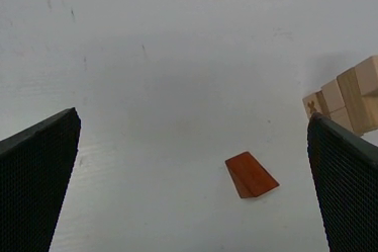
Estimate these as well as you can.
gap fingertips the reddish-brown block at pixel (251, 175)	27.3 centimeters
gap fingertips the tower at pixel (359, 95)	27.0 centimeters
